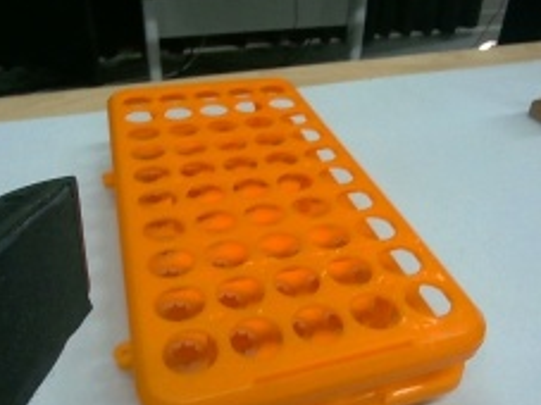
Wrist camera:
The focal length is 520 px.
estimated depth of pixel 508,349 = 24.0 cm
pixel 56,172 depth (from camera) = 35.2 cm
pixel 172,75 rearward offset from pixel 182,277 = 186.0 cm
